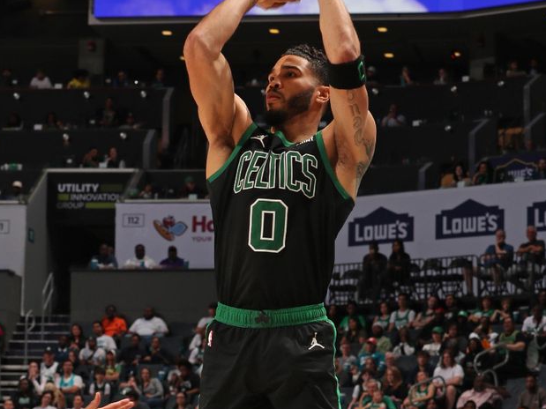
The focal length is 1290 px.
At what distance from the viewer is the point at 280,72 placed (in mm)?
5760

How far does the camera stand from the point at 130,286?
27337 mm

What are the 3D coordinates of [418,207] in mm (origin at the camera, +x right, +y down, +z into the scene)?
(3028, 64, 26827)

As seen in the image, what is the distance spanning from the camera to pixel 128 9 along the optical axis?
111 ft

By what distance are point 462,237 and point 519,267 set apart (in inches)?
110

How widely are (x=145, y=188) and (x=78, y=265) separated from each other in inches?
169

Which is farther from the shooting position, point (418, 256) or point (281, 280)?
point (418, 256)

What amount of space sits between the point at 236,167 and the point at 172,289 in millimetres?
21815

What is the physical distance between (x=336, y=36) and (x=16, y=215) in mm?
24650

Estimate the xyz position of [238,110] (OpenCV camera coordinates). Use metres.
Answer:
(-0.15, -0.42, 5.81)

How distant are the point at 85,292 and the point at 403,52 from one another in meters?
13.0

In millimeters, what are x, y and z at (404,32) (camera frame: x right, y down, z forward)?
(3496, -4587, 34262)

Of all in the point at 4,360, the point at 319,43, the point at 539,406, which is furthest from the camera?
the point at 319,43

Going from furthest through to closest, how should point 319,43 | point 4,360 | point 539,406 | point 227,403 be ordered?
point 319,43 > point 4,360 > point 539,406 > point 227,403

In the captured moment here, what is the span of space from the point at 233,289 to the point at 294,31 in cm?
2935

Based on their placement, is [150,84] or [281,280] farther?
[150,84]

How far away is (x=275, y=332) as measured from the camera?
541 centimetres

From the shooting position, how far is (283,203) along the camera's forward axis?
548 cm

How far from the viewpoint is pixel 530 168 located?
26.4m

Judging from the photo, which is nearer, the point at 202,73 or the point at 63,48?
the point at 202,73

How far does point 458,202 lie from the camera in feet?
86.6

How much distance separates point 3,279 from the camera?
27760mm

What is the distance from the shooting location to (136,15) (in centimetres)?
3391
